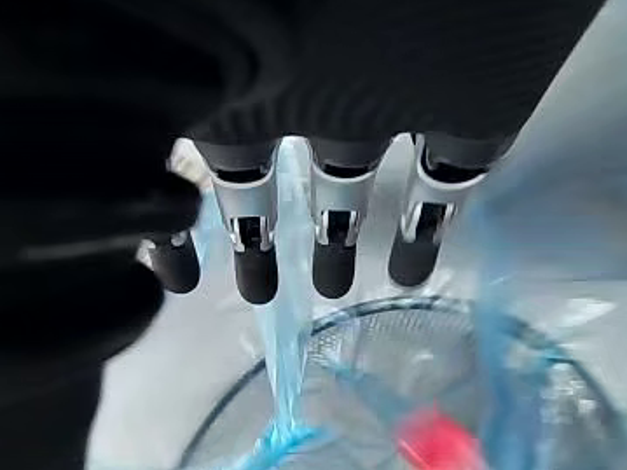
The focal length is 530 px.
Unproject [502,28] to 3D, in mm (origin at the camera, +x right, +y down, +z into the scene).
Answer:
(24, -25, 71)

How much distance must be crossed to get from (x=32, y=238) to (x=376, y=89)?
0.165 feet

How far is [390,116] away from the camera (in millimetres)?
92

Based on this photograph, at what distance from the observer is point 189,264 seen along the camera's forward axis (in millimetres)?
182

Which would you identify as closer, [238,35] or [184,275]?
[238,35]

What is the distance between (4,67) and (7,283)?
20 mm

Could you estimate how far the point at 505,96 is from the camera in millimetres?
82

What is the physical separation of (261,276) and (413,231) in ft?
0.20

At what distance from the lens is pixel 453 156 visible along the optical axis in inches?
4.12

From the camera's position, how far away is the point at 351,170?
140 mm

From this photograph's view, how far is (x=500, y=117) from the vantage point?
3.48 inches

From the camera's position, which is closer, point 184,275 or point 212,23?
point 212,23

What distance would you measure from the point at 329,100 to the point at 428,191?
56mm

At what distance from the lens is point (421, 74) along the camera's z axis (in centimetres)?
7.6

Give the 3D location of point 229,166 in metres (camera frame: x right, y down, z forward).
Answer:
(-0.020, -0.015, 0.127)

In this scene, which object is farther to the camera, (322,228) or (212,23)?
(322,228)

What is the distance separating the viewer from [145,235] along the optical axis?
6.5cm

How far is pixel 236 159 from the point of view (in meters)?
0.12

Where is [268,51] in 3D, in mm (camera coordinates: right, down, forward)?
(-5, -21, 65)

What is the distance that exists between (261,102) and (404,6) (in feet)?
0.08

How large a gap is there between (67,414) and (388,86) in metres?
0.06
